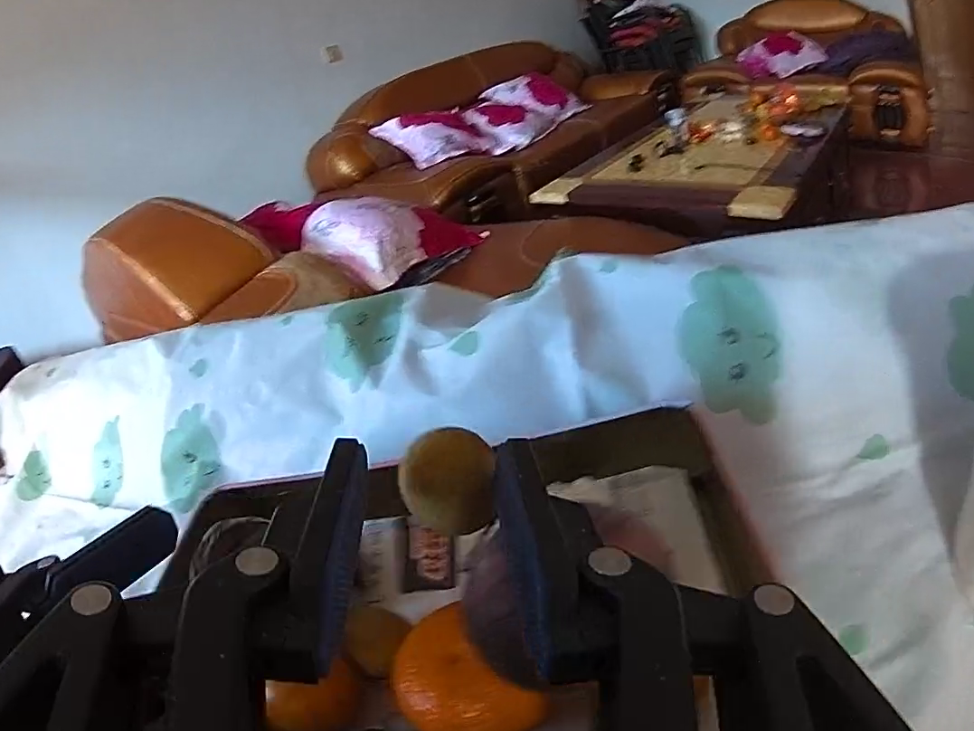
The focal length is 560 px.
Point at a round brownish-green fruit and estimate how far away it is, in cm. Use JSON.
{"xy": [447, 470], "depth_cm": 10.9}
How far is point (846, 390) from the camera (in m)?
0.170
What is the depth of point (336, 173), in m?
2.480
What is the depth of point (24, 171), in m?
1.834
